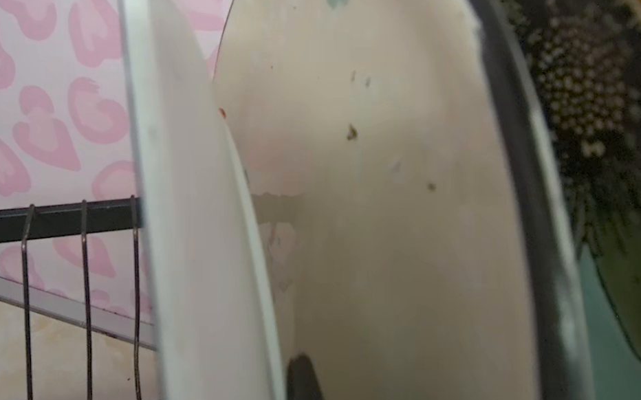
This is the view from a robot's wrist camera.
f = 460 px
| estimated depth of the point at (29, 117) (centimeters) | 39 |
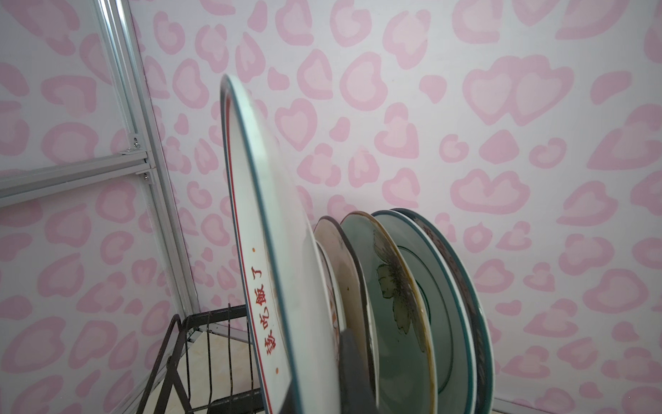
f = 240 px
| estimated depth of the flower plate at (400, 290) (centimeters) | 18 |
